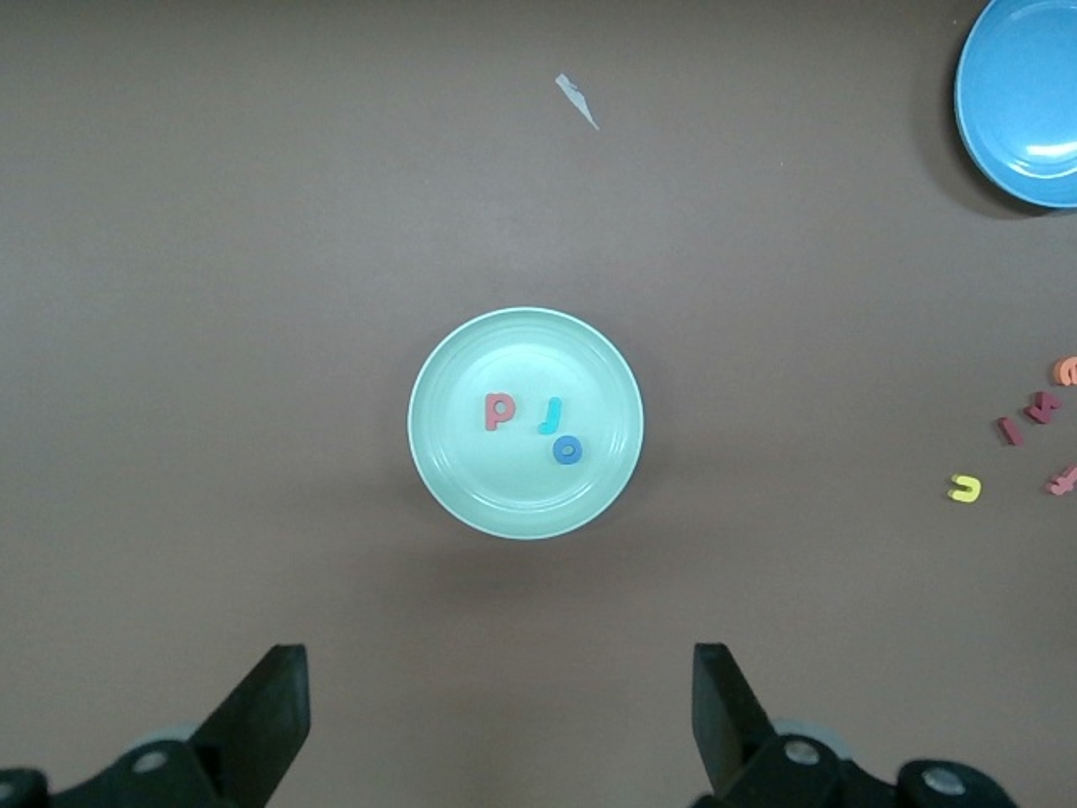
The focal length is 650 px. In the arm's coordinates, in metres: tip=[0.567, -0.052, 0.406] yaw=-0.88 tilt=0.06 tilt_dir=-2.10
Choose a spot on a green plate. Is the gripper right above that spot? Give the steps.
Green plate: pixel (525, 413)
Spot straight below the gripper: (521, 415)
Offset right in the image ~ 0.003 m
Offset up in the image ~ 0.001 m
Image right, in the arm's axes = (cos(yaw), sin(yaw)) = (cos(-0.88), sin(-0.88)) = (0.637, -0.771)
Image up, in the arm's axes = (-sin(yaw), cos(yaw)) = (0.771, 0.637)
Move = offset right * image right + offset up * image up = 0.003 * (0.637, -0.771) + 0.001 * (0.771, 0.637) = (0.003, -0.002) m
New position = tip + move = (0.567, -0.052) + (0.003, -0.002) = (0.570, -0.054) m
Length of the move = sqrt(0.003**2 + (-0.002)**2) = 0.004 m
Lined up (within 0.02 m)? 0.004 < 0.02, so yes
